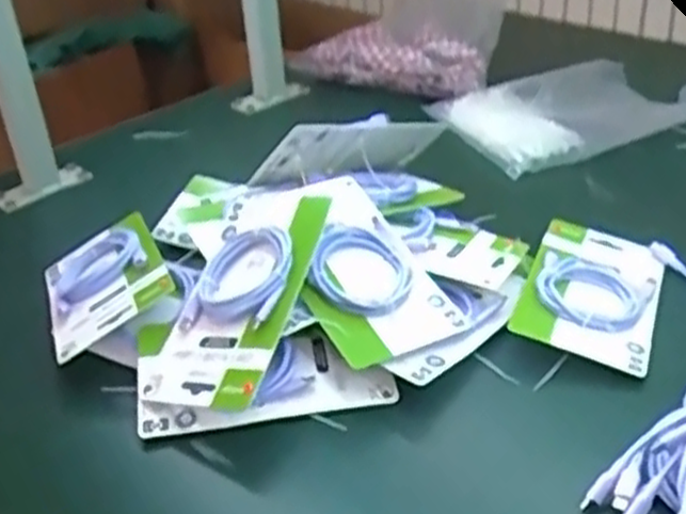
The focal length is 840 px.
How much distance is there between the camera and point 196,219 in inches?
29.25

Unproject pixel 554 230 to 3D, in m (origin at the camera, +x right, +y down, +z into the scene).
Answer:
(0.179, -0.022, 0.708)

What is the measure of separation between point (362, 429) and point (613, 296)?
222 millimetres

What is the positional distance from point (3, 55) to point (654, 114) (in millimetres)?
644

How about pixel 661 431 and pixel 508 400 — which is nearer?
pixel 661 431

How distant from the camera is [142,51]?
1735 mm

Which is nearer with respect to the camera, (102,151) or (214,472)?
(214,472)

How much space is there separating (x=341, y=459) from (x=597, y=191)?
39.9 cm

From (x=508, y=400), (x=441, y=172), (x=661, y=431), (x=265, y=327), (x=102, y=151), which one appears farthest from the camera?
(x=102, y=151)

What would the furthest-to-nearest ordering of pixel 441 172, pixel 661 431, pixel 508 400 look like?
pixel 441 172 → pixel 508 400 → pixel 661 431

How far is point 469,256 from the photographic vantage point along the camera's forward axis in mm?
660

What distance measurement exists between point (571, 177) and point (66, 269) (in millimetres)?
481

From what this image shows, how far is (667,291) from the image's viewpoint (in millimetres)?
659

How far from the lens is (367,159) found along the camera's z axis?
751mm

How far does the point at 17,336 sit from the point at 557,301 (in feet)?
2.540

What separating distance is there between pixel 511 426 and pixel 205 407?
0.224 meters

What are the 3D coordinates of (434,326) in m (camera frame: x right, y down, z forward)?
(0.065, 0.050, 0.597)

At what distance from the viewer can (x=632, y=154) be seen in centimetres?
84.9

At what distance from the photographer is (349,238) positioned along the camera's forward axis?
2.032 ft

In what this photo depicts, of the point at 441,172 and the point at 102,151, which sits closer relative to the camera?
the point at 441,172

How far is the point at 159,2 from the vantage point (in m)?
1.879

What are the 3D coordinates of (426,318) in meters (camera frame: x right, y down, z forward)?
(0.060, 0.044, 0.599)

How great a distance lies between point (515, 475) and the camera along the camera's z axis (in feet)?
2.045
